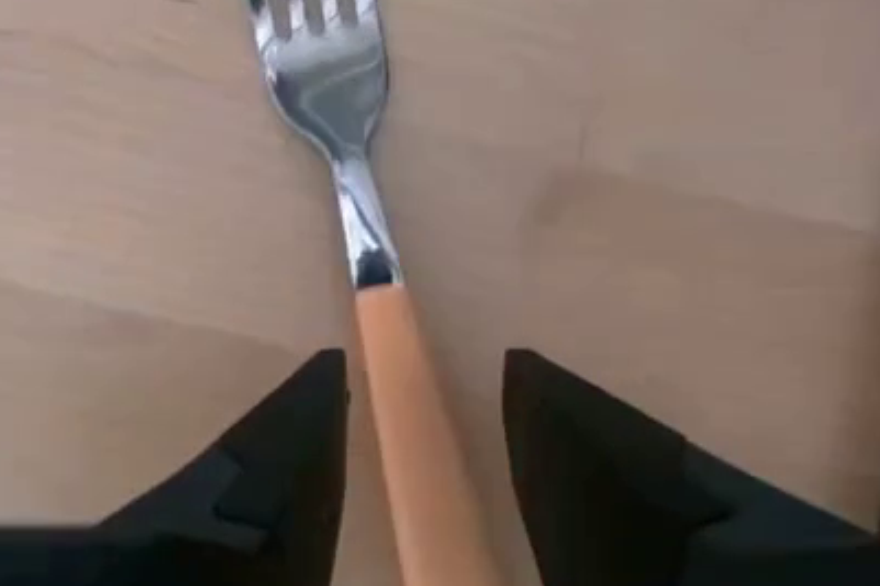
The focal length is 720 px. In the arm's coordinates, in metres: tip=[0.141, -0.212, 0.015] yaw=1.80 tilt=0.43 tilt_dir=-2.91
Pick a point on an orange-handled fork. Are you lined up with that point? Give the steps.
Orange-handled fork: at (369, 275)
Spot straight below the gripper: (423, 386)
Offset right in the picture: about -0.010 m
Offset up in the picture: about 0.020 m
Picture right, in the arm's axes = (cos(yaw), sin(yaw)) = (cos(1.80), sin(1.80)) = (-0.227, 0.974)
Picture up, in the arm's axes = (-sin(yaw), cos(yaw)) = (-0.974, -0.227)
Move = offset right * picture right + offset up * picture up = -0.010 * (-0.227, 0.974) + 0.020 * (-0.974, -0.227) = (-0.017, -0.014) m
Target = tip + move = (0.141, -0.212) + (-0.017, -0.014) = (0.124, -0.226) m
Length of the move = sqrt((-0.017)^2 + (-0.014)^2) = 0.022 m
Lined up (within 0.02 m)? 0.022 >= 0.02, so no
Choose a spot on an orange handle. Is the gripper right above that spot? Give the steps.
Orange handle: at (418, 453)
Spot straight below the gripper: (423, 386)
Offset right in the picture: about -0.001 m
Offset up in the picture: about -0.011 m
Picture right, in the arm's axes = (cos(yaw), sin(yaw)) = (cos(1.80), sin(1.80)) = (-0.227, 0.974)
Picture up, in the arm's axes = (-sin(yaw), cos(yaw)) = (-0.974, -0.227)
Move = offset right * picture right + offset up * picture up = -0.001 * (-0.227, 0.974) + (-0.011) * (-0.974, -0.227) = (0.011, 0.002) m
Target = tip + move = (0.141, -0.212) + (0.011, 0.002) = (0.152, -0.210) m
Length of the move = sqrt(0.011^2 + 0.002^2) = 0.011 m
Lined up (within 0.02 m)? 0.011 < 0.02, so yes
